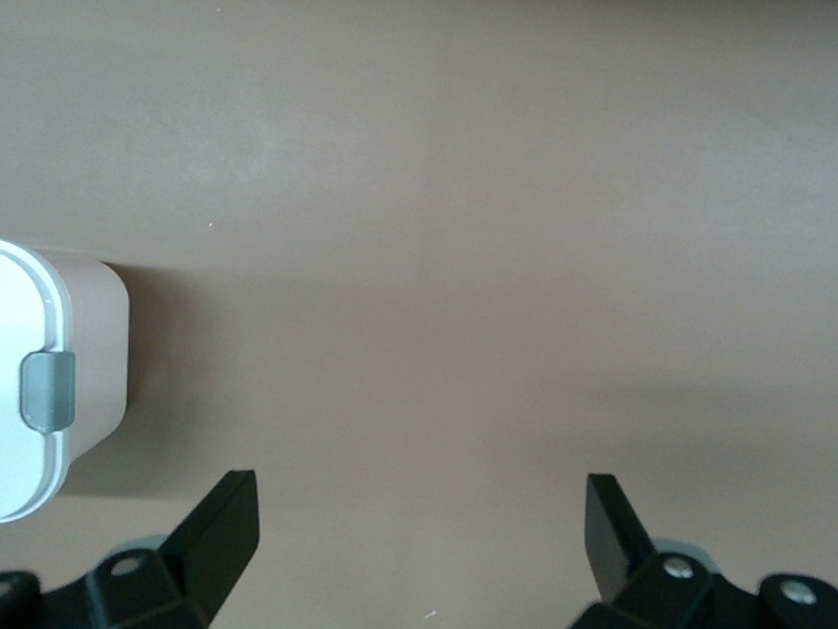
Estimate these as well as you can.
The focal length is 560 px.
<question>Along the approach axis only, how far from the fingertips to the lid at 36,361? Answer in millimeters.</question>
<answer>Around 280 mm</answer>
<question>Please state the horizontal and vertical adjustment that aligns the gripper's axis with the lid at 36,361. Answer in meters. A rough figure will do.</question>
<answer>Left 0.33 m, then down 0.03 m</answer>
